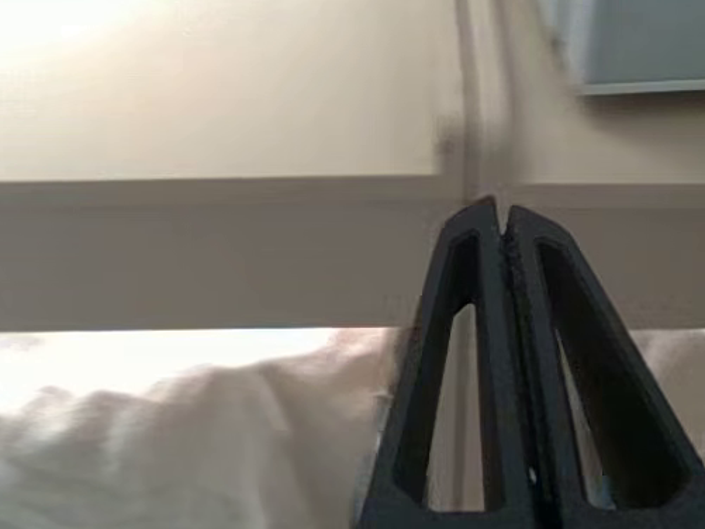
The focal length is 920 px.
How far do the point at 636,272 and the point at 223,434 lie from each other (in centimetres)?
37.9

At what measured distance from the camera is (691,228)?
41.7 centimetres

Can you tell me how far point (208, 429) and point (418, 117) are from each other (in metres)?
0.36

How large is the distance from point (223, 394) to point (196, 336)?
50mm

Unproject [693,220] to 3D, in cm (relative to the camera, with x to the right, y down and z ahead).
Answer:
(15.6, -2.0, 41.3)

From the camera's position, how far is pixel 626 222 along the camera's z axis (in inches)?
16.38

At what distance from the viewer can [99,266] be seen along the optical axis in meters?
0.45

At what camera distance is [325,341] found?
0.71 meters

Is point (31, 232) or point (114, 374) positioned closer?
point (31, 232)

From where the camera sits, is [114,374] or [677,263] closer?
[677,263]

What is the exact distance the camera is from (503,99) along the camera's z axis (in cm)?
40.3

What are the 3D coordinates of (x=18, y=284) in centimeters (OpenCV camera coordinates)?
(-16.0, 1.0, 46.0)

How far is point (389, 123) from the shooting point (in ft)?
1.44

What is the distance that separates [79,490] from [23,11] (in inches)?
14.70

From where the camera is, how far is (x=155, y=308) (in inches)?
18.46

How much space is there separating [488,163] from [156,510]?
18.21 inches

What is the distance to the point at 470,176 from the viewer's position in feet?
1.33

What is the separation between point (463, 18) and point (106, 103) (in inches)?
7.14

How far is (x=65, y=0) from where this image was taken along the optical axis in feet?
1.82

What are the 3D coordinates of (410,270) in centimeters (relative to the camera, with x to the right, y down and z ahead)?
(2.8, 0.3, 44.6)
